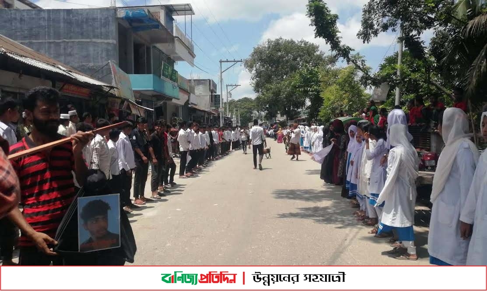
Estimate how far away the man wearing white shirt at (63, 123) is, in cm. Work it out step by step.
Edges: (64, 113), (62, 135)
True span ≈ 35.3 cm
Span in the image = sqrt((64 - 62)^2 + (135 - 113)^2) = 22 px
Focal length ≈ 380 px
Distance = focal length * true span / span in the image = 380 * 35.3 / 22 = 609.7 cm
